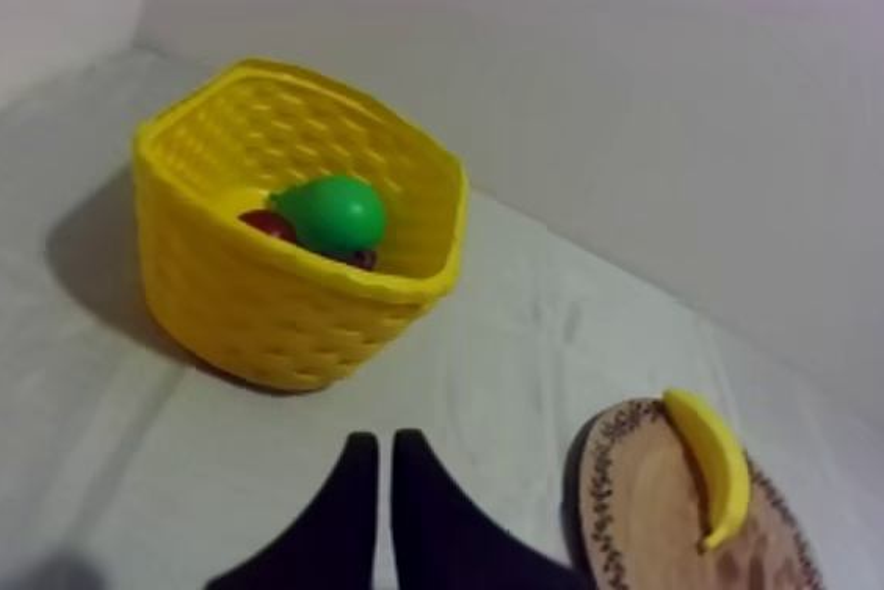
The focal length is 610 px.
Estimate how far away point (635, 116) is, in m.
0.582
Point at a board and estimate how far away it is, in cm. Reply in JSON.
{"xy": [659, 524], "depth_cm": 37.1}
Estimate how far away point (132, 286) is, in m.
0.364
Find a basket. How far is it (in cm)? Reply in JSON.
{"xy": [254, 298], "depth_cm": 28.8}
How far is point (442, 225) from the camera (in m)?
0.377
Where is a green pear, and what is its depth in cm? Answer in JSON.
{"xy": [336, 214], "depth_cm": 40.6}
